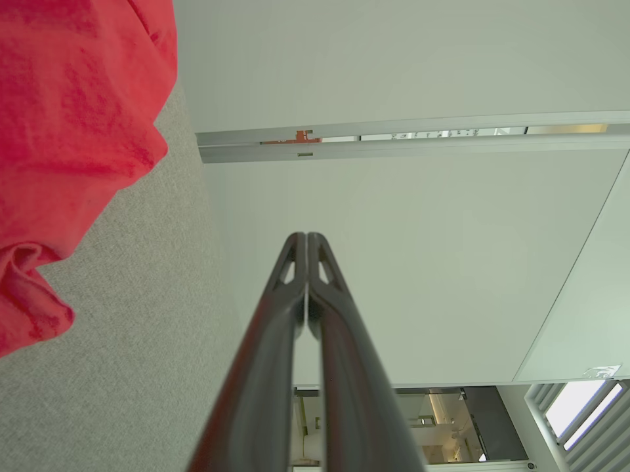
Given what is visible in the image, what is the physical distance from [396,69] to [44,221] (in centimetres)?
67.0

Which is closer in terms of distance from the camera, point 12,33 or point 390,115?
point 12,33

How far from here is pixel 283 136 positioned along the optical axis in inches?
28.21

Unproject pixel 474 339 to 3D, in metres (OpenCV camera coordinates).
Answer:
(0.542, 0.353, 1.124)

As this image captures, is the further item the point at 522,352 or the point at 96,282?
the point at 522,352

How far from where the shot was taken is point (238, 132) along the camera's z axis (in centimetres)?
71.1

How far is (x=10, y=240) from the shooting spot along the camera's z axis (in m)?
0.097

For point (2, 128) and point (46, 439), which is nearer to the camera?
point (2, 128)

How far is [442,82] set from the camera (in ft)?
2.128

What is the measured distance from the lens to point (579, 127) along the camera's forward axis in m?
0.702

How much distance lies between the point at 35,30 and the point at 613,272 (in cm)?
132.7

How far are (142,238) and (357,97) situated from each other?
558mm

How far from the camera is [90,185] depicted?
135mm

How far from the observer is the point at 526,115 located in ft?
2.246

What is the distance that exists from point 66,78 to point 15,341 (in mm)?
115

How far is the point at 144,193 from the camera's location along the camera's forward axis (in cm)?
25.4

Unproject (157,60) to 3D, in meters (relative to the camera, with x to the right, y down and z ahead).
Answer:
(-0.107, -0.120, 0.207)

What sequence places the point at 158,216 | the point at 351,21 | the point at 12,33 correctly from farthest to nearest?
1. the point at 351,21
2. the point at 158,216
3. the point at 12,33

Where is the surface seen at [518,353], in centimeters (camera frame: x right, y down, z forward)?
(71.9, 41.6, 116.9)

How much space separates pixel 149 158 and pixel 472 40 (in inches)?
25.87

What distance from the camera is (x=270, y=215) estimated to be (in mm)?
836

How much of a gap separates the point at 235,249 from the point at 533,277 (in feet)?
2.820

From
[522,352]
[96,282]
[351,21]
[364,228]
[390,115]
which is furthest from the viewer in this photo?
[522,352]
